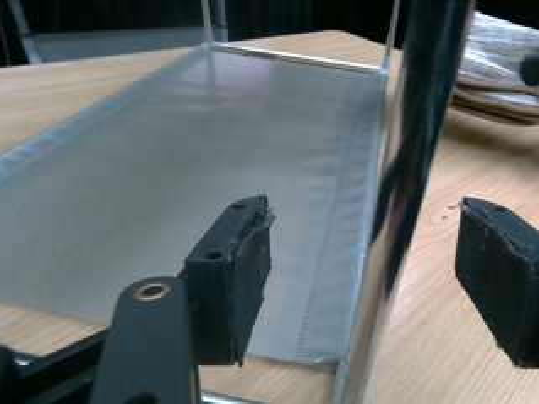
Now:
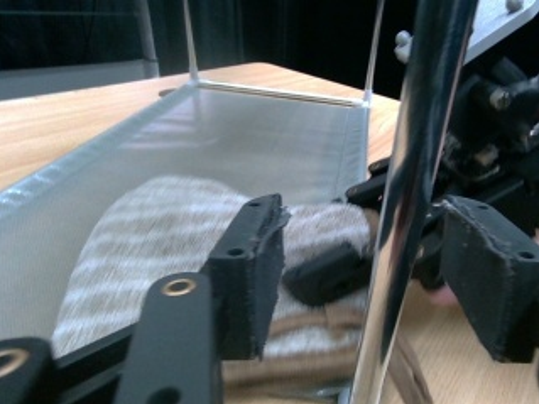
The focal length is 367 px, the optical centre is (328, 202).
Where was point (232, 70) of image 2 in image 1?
[309, 36]
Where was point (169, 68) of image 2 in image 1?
[236, 35]
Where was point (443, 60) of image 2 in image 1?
on the gripper
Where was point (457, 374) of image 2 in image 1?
out of view
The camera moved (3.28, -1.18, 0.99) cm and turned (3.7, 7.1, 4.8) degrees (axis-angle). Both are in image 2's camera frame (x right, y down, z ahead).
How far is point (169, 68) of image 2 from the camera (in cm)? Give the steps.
Same point in image 1: (236, 35)
Lens distortion: small
With the camera's turn undone = (236, 35) rotated by (-3.7, -7.1, -4.8) degrees = (176, 67)
Parallax in x = 176 - 169 = 7 px, too small to triangulate
Estimated depth ≈ 201.5 cm
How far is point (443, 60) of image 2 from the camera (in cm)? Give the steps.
Same point in image 1: it moves with the camera, so can't triangulate
Estimated depth ≈ 6.0 cm
